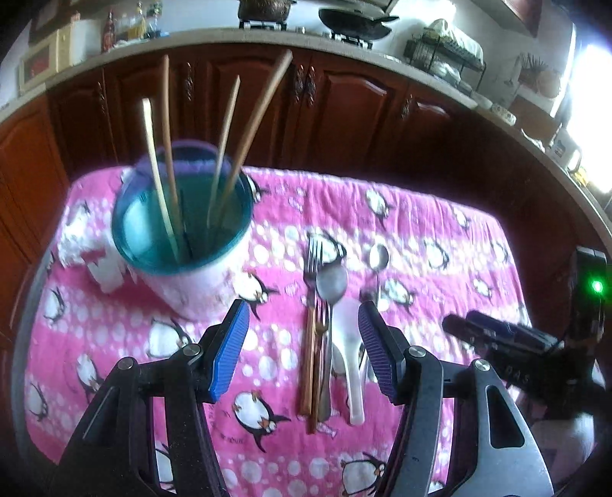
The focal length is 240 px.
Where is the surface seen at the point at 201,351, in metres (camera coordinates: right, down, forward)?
(-0.038, 0.038, 0.077)

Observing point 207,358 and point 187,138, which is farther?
point 187,138

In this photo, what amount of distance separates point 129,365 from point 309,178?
0.313 meters

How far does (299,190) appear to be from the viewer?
12.66 inches

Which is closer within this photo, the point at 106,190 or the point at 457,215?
the point at 106,190

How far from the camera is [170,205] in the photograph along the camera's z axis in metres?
0.197

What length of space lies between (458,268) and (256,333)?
13.48 inches

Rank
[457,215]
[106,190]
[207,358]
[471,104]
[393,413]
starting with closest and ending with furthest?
[207,358] → [393,413] → [106,190] → [457,215] → [471,104]

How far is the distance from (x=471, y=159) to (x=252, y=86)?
0.987 metres

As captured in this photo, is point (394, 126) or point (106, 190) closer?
point (106, 190)

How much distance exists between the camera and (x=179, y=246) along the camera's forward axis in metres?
0.209

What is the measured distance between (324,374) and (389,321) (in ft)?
0.349

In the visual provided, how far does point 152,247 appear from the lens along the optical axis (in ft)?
0.611

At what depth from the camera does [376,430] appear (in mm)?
178

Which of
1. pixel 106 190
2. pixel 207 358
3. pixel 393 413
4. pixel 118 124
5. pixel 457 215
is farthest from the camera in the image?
pixel 118 124

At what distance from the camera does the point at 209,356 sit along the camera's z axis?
0.076 m

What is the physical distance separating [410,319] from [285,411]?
0.618 feet

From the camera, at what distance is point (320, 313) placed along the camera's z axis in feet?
0.848

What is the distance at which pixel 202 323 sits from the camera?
22.7 centimetres

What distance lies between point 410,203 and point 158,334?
0.400 m

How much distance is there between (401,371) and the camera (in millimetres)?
70

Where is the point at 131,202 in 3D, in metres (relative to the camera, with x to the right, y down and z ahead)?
(-0.150, -0.042, 0.163)

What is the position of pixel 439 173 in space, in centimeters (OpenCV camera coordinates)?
(73.0, -41.1, 106.0)
